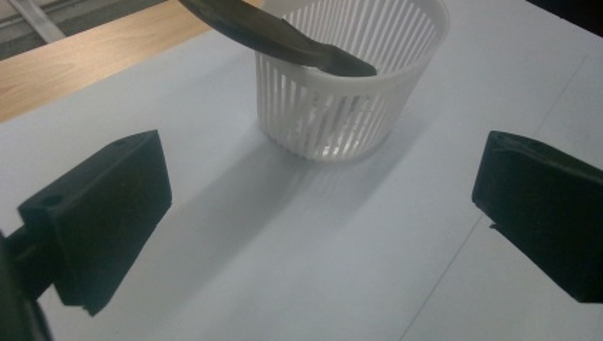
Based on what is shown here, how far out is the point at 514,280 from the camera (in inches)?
8.31

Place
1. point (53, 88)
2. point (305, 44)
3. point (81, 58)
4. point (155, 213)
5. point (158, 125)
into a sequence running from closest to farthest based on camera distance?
point (155, 213) → point (305, 44) → point (158, 125) → point (53, 88) → point (81, 58)

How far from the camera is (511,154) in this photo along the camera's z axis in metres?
0.073

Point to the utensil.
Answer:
(285, 34)

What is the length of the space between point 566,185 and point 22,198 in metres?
0.275

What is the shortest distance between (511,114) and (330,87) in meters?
0.235

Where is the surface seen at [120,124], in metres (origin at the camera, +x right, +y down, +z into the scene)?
(-0.142, -0.036, 0.240)

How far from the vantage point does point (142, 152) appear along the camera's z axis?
7.4 cm

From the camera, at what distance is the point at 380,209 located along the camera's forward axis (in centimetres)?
22.8

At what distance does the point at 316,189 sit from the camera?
0.230 m

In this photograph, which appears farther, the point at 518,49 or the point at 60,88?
the point at 518,49

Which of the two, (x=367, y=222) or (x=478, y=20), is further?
(x=478, y=20)

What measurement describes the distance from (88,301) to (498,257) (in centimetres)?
24.4

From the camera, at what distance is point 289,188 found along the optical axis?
228mm

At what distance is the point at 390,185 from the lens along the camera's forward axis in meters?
0.240

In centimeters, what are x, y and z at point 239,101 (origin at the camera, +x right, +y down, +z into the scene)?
(-5.4, -6.0, 26.8)

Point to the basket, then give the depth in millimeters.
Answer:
(356, 93), 167 millimeters

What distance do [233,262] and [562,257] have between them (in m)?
0.168

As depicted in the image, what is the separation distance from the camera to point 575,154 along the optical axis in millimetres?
282
